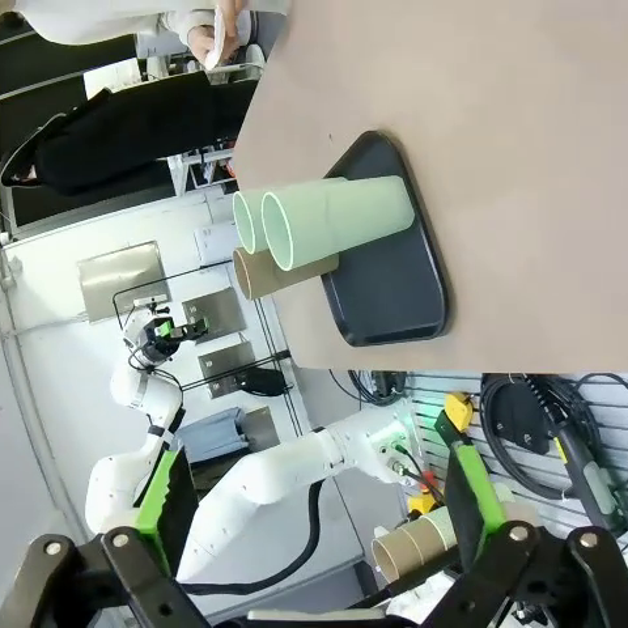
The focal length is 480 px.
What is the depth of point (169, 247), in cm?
414.9
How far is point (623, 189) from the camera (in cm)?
27.4
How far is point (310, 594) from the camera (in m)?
4.396
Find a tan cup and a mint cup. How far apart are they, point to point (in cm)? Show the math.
Tan cup: at (259, 274), depth ≈ 70.4 cm
Mint cup: at (321, 219), depth ≈ 47.5 cm
Gap across the image ≈ 9.1 cm
Depth gap = 70.4 - 47.5 = 22.9 cm
Total distance = √(gap across the image² + depth gap²) = √(9.1² + 22.9²) = 24.6 cm
